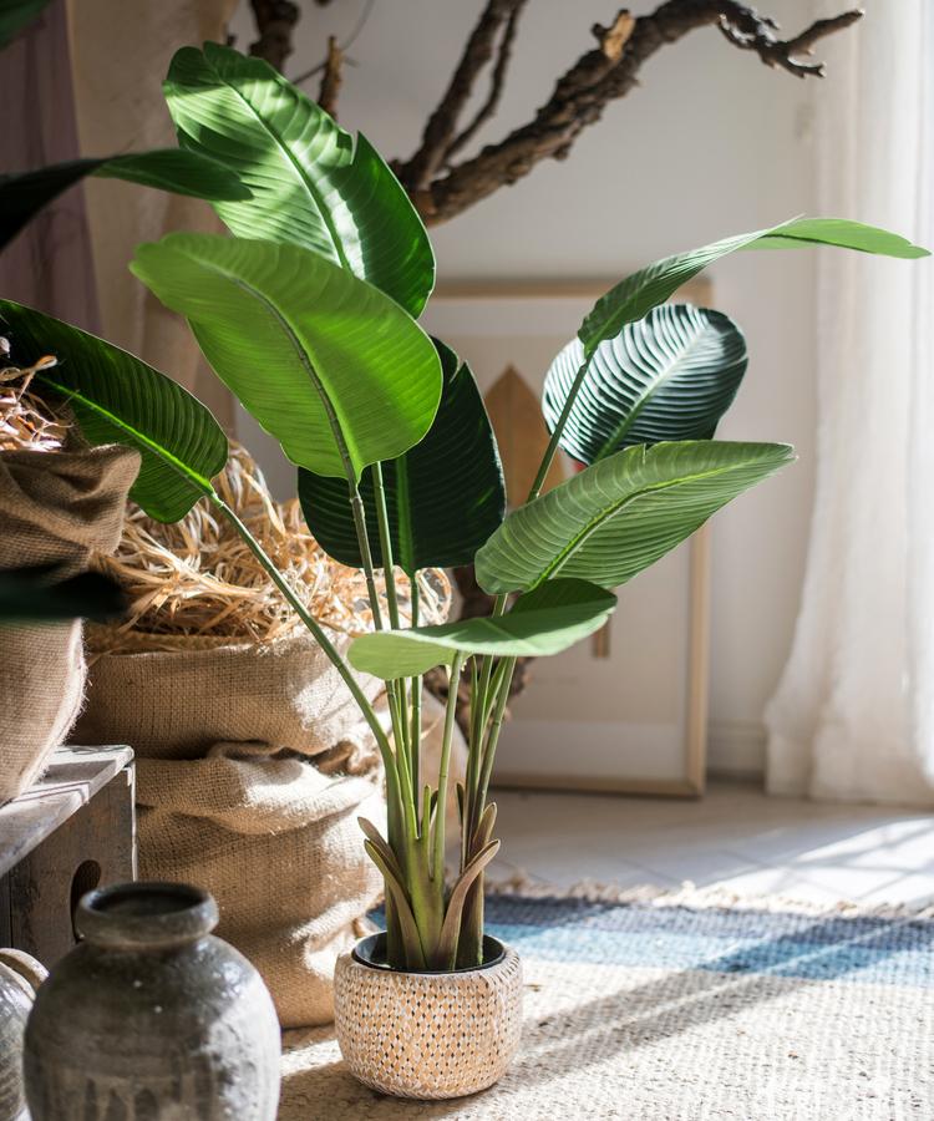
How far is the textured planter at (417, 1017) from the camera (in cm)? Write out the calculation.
Opposite edges: (334, 1016), (522, 1016)
Actual size: about 18.8 cm
Size in the image = 522 - 334 = 188 px
Focal length: about 1350 px
Depth = focal length * actual size / size in the image = 1350 * 18.8 / 188 = 135.0 cm
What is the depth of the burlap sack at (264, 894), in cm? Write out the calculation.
Opposite edges: (285, 756), (285, 1028)
Actual size: about 30.7 cm
Size in the image = 1028 - 756 = 272 px
Depth = focal length * actual size / size in the image = 1350 * 30.7 / 272 = 152.4 cm
